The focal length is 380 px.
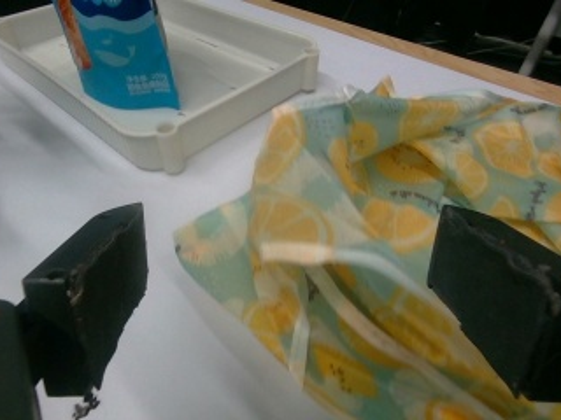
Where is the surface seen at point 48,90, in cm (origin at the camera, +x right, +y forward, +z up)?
(-21.7, 33.8, 11.3)

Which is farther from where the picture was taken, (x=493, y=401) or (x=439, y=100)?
(x=439, y=100)

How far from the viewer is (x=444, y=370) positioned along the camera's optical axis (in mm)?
142

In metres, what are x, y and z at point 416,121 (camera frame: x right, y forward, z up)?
(0.082, 0.238, 0.054)

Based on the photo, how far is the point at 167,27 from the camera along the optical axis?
18.65 inches

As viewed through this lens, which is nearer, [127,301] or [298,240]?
[127,301]

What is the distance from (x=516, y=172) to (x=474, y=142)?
1.25 inches

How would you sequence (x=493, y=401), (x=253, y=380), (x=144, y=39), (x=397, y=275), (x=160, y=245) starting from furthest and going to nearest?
1. (x=144, y=39)
2. (x=160, y=245)
3. (x=253, y=380)
4. (x=493, y=401)
5. (x=397, y=275)

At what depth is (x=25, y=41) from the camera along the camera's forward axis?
0.420 m

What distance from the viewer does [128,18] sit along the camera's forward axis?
275mm

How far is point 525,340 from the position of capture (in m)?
0.070

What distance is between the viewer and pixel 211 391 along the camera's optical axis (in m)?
0.175

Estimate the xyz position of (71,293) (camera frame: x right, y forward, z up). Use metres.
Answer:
(-0.035, 0.060, -0.014)

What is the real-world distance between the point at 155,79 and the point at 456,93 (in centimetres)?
23.4

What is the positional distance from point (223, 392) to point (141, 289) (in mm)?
110

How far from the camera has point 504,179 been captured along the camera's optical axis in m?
0.249

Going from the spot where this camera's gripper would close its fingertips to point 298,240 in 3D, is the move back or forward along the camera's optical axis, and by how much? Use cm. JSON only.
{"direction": "forward", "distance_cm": 1.8}

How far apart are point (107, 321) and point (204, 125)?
0.227 metres

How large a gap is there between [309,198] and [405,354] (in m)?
0.072

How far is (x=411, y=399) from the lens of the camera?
162mm

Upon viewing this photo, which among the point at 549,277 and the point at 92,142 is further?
the point at 92,142

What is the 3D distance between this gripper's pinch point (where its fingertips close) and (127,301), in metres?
0.048

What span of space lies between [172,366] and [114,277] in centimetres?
12.6

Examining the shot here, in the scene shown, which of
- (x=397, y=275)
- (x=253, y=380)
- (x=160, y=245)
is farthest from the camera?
(x=160, y=245)

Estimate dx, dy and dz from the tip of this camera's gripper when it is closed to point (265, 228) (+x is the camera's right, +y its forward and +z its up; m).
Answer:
(-0.005, 0.025, 0.000)

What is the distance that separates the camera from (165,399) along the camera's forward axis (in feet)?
0.562

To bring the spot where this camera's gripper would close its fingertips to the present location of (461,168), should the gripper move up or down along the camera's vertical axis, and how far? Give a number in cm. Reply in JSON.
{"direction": "up", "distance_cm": 3.2}
